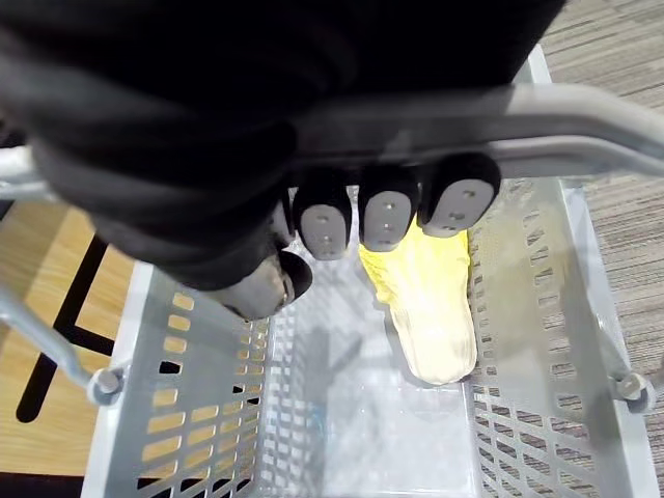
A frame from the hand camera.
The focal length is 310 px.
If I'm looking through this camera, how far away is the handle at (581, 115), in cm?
6 centimetres
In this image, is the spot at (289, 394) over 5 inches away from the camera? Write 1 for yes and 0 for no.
1
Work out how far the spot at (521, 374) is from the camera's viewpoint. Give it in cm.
19 centimetres
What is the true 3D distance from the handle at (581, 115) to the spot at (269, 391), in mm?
316 millimetres
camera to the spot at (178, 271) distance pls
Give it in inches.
3 inches
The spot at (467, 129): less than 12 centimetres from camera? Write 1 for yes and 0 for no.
1
